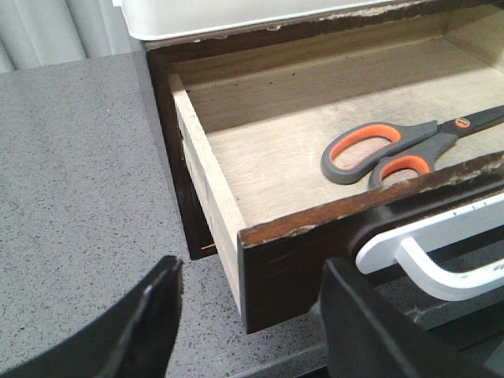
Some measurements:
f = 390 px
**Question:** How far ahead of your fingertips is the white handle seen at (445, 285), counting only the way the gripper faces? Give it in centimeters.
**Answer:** Roughly 4.2 centimeters ahead of the tips.

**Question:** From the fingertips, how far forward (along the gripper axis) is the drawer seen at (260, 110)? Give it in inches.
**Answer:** About 9.3 inches, forward only.

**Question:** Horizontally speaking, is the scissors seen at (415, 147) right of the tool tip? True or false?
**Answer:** true

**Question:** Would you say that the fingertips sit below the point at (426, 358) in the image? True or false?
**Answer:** False.

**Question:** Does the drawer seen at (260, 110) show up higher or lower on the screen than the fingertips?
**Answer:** The drawer seen at (260, 110) is higher in the camera image.

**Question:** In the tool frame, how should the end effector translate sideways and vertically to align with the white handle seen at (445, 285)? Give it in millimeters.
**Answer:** Move the gripper 83 millimeters right and 32 millimeters down.

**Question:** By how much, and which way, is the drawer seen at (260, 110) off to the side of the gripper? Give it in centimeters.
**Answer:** Close to 1.0 centimeters right.

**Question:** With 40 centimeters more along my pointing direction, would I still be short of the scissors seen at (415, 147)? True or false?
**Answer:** false

